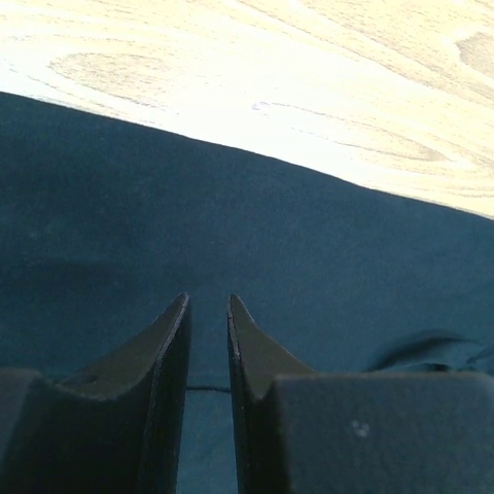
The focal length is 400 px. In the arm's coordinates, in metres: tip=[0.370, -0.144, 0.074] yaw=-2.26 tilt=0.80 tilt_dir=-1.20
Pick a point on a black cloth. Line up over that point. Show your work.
Black cloth: pixel (50, 225)
Where the gripper would land: (160, 270)
Gap right in the picture ≈ -0.048 m
Gap up in the picture ≈ 0.025 m
Picture right, in the arm's axes = (cos(yaw), sin(yaw)) = (cos(-2.26), sin(-2.26)) = (-0.636, -0.772)
Picture up, in the arm's axes = (-sin(yaw), cos(yaw)) = (0.772, -0.636)
Move = gap right × picture right + gap up × picture up = -0.048 × (-0.636, -0.772) + 0.025 × (0.772, -0.636) = (0.050, 0.021) m
Target = tip + move = (0.370, -0.144) + (0.050, 0.021) = (0.420, -0.123) m
Length of the move = √(0.050² + 0.021²) = 0.054 m
Lined up already (within 0.02 m)? 0.054 ≥ 0.02, so no
